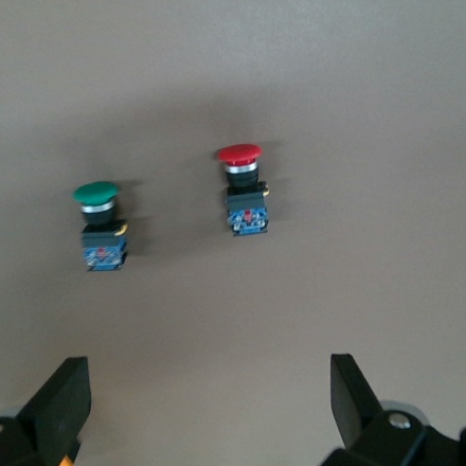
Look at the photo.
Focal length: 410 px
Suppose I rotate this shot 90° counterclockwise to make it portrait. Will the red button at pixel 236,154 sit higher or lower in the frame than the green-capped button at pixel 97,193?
higher

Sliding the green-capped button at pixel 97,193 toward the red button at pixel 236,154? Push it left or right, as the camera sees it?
right

